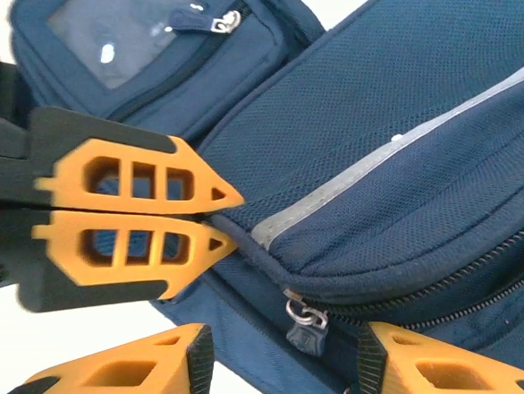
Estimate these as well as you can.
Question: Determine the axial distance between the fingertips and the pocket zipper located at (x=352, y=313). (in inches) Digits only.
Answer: 0.4

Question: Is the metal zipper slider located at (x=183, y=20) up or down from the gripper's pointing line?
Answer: up

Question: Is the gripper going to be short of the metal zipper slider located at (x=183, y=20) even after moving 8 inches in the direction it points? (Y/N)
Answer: N

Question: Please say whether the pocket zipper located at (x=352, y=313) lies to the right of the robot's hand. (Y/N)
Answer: Y

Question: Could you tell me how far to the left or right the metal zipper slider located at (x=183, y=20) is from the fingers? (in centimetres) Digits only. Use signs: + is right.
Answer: -5.9

